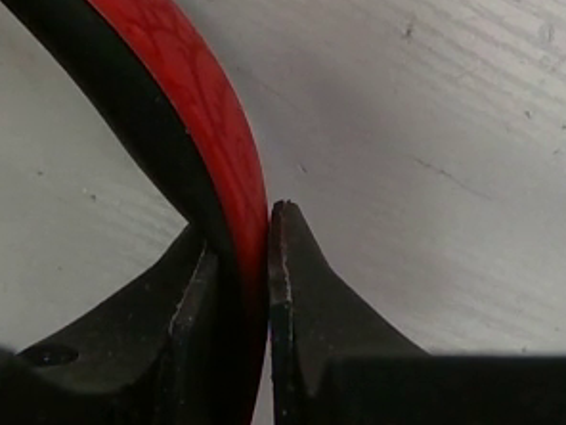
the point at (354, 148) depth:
169 millimeters
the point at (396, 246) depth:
173 millimeters
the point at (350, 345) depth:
88 millimeters
